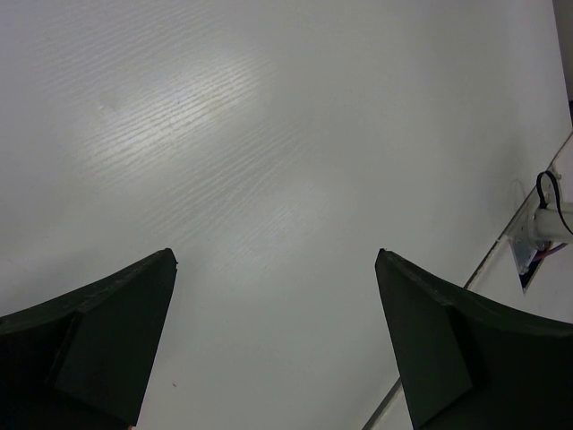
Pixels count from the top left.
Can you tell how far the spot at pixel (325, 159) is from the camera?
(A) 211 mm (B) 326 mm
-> (B) 326 mm
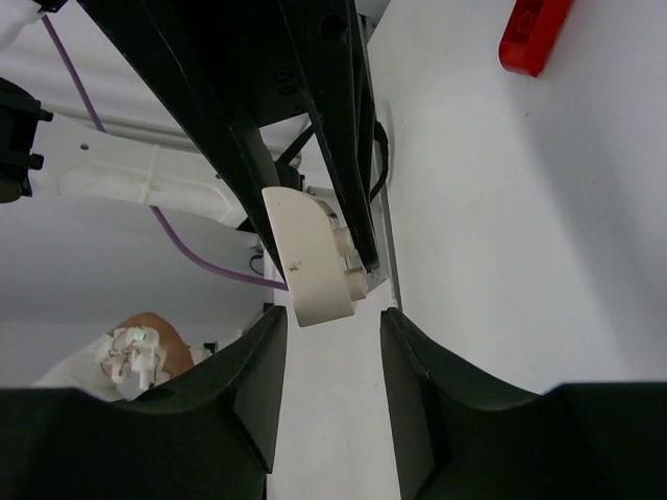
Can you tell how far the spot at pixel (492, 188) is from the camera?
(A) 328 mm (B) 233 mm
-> (A) 328 mm
